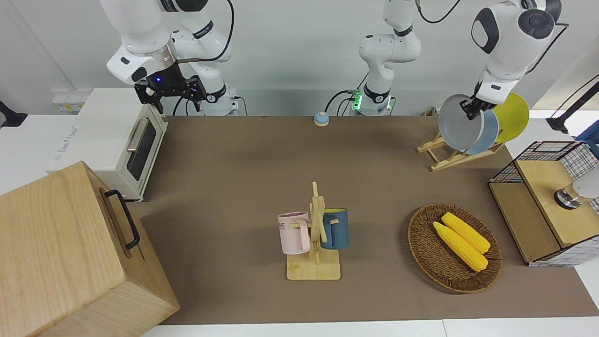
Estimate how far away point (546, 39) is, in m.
0.595
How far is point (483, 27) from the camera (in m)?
0.671
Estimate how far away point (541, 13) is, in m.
0.591
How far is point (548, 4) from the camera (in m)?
0.643
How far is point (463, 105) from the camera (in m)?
0.832
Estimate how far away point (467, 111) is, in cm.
85.1
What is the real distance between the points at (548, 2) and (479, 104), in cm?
26.5
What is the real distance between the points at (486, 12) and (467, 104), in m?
0.243
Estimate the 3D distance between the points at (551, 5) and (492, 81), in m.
0.185
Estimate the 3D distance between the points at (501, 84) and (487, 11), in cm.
17.3
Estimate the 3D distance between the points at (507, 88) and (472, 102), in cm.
11.9
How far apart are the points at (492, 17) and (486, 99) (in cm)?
18.8
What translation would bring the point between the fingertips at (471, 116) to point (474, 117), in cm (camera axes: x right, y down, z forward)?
0.6, 0.3, -1.0
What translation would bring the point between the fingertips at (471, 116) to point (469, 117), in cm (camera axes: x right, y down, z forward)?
-1.3, 0.5, -1.4
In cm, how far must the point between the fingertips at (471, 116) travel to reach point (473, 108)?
5.1
